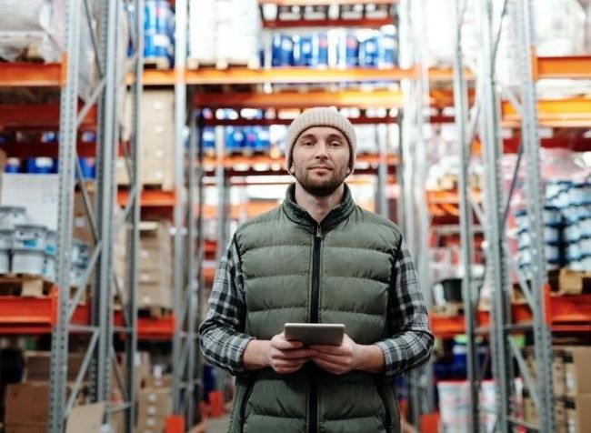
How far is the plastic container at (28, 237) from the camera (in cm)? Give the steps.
Endpoints: (13, 237), (46, 237)
Physical span ≈ 21.1 cm
Span in the image = 46 − 13 = 33 px
Focal length ≈ 810 px
Distance from the camera = focal length × physical span ÷ span in the image = 810 × 21.1 ÷ 33 = 517.9 cm
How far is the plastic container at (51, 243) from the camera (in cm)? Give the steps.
Endpoints: (52, 230), (50, 255)
Physical span ≈ 16.6 cm
Span in the image = √((52 − 50)² + (255 − 230)²) = 25 px
Distance from the camera = focal length × physical span ÷ span in the image = 810 × 16.6 ÷ 25 = 537.8 cm
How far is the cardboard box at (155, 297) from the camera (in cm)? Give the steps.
Endpoints: (137, 296), (172, 296)
Physical span ≈ 35.6 cm
Span in the image = 172 − 137 = 35 px
Distance from the camera = focal length × physical span ÷ span in the image = 810 × 35.6 ÷ 35 = 823.9 cm
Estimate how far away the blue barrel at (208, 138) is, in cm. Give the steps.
Endpoints: (208, 126), (208, 150)
Physical span ≈ 34.7 cm
Span in the image = 150 − 126 = 24 px
Distance from the camera = focal length × physical span ÷ span in the image = 810 × 34.7 ÷ 24 = 1171.1 cm
